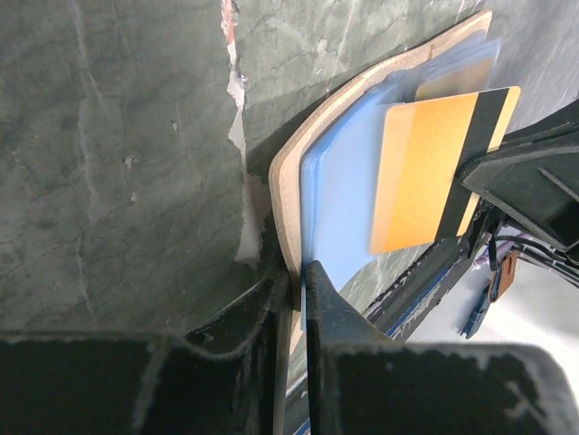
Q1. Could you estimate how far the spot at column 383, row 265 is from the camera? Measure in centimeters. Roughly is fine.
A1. 24 cm

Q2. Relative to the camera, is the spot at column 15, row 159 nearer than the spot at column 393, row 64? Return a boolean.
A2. true

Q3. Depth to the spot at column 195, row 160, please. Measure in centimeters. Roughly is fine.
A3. 10 cm

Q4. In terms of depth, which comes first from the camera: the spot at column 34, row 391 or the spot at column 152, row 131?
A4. the spot at column 34, row 391

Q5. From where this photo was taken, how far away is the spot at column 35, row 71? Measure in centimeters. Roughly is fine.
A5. 7 cm

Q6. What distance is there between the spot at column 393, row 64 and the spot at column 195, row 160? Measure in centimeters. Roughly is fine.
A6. 9 cm

